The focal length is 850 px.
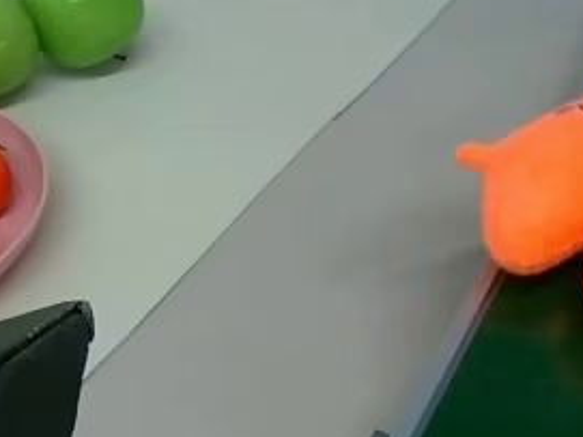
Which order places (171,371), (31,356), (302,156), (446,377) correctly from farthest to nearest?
(302,156)
(171,371)
(446,377)
(31,356)

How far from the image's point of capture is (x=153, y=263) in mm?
416

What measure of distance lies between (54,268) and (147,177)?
3.25 inches

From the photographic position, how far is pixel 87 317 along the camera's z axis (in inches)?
3.89

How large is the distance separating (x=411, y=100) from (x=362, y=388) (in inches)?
9.37

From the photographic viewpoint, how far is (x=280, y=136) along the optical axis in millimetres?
504

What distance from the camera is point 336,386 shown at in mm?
358

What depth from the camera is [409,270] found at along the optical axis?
416 mm

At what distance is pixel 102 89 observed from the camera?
1.772 feet

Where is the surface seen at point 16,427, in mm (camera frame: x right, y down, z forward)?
(-25, 19, 76)

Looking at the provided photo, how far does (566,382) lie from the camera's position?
27.3 cm

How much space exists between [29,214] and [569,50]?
385mm

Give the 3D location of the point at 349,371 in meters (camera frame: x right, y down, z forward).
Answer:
(0.025, 0.067, 0.365)

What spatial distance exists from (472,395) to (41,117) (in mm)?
342

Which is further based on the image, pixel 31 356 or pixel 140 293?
pixel 140 293

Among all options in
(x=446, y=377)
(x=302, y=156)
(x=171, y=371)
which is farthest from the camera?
(x=302, y=156)

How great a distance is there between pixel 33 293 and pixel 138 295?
0.049 metres

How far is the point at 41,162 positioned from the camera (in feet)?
1.420

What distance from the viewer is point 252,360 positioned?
369 mm

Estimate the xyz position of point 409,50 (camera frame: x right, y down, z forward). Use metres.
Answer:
(0.080, -0.114, 0.589)

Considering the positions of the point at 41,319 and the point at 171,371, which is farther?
the point at 171,371

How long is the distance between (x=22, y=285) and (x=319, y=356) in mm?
146

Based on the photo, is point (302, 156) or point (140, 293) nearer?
point (140, 293)
